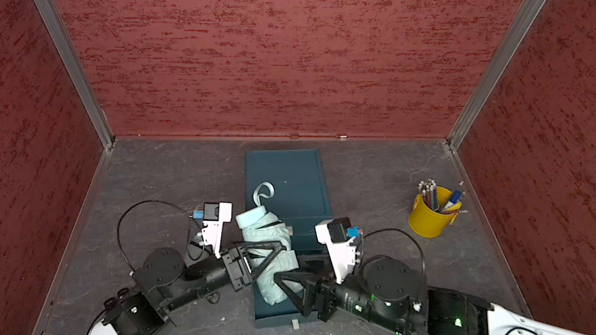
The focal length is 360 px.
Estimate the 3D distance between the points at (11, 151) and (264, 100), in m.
0.68
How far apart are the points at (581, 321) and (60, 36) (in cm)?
140.7
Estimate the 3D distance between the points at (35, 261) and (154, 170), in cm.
40.4
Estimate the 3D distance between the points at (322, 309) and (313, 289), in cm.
3.5
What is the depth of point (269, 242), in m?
0.61
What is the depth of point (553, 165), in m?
0.85
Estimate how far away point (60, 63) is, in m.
1.00
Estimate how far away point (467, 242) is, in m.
0.99
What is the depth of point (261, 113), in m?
1.19
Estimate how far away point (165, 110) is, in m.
1.19
